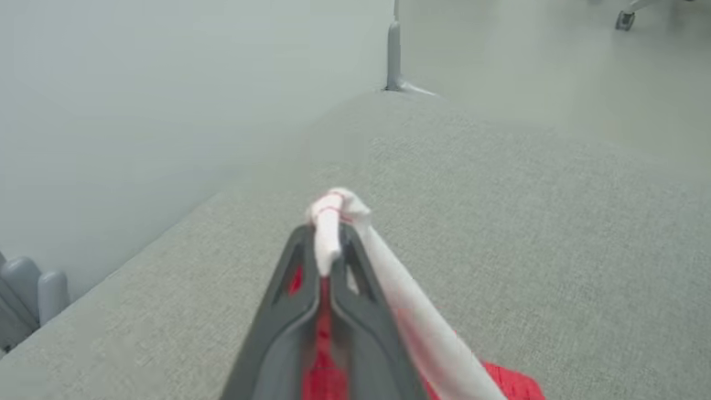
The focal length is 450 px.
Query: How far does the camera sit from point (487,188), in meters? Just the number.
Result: 0.41
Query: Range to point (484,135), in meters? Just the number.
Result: 0.48
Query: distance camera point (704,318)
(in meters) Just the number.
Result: 0.31
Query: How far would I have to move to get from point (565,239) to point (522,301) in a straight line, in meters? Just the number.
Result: 0.07
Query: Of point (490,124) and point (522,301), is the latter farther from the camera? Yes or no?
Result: No.
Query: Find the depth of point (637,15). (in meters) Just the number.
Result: 1.67
